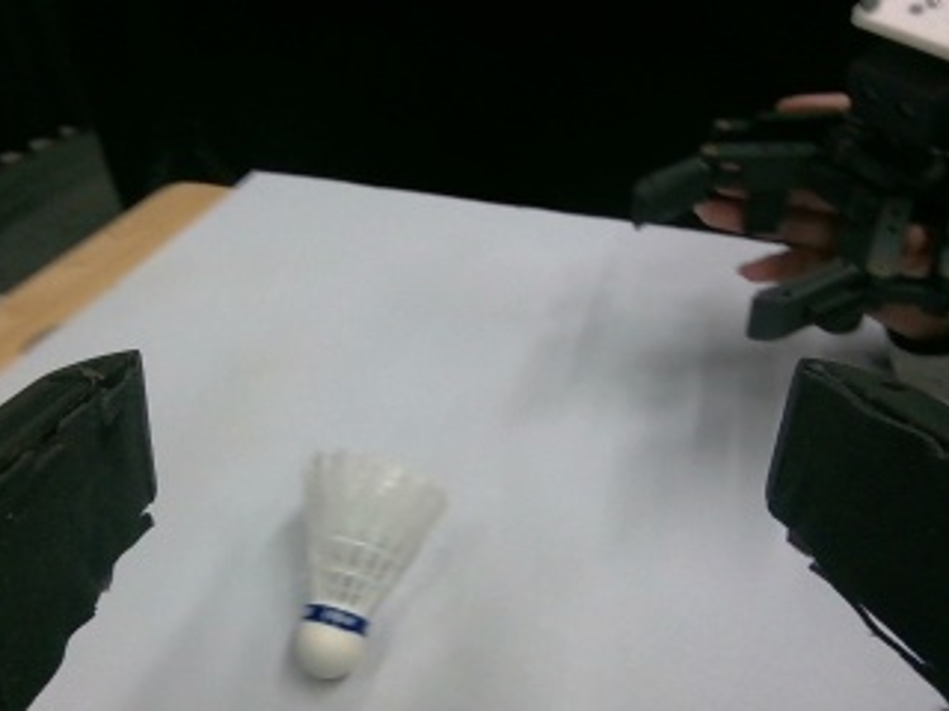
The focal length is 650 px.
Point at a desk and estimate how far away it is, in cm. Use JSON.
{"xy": [514, 324], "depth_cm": 41.1}
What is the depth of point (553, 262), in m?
0.463
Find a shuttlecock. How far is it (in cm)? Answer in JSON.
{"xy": [354, 561], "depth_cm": 24.6}
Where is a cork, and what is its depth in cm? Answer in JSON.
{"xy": [327, 647], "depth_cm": 23.3}
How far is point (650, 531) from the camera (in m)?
0.290
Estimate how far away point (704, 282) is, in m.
0.437
